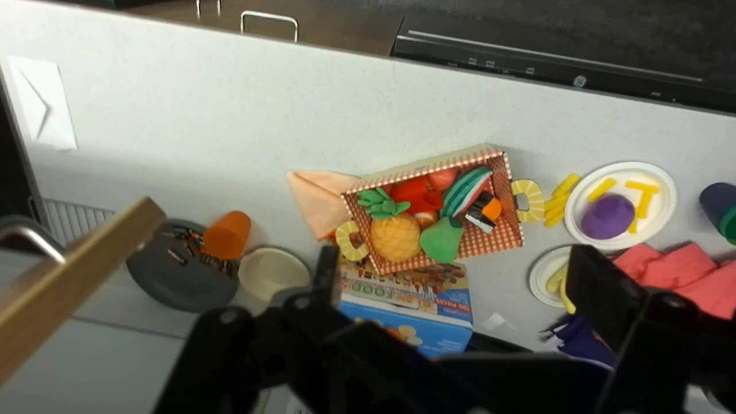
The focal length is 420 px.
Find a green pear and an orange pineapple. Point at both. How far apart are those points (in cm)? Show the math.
Green pear: at (442, 238), depth ~ 70.5 cm
Orange pineapple: at (395, 237), depth ~ 71.2 cm
Difference across the image ~ 7.8 cm
Depth difference = 71.2 - 70.5 = 0.7 cm
Straight-line distance = sqrt(difference across the image**2 + depth difference**2) = sqrt(7.8**2 + 0.7**2) = 7.8 cm
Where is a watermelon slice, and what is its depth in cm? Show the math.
Pixel: (468, 191)
Edges: (441, 216), (488, 167)
Apparent size = sqrt((488 - 441)**2 + (216 - 167)**2) = 68 px
Physical size ~ 11.5 cm
Distance = focal length * physical size / apparent size = 420 * 11.5 / 68 = 71.0 cm
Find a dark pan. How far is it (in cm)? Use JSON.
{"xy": [178, 282], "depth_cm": 95.6}
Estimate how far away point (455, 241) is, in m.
0.71
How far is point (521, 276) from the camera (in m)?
0.85
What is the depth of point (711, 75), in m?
1.43
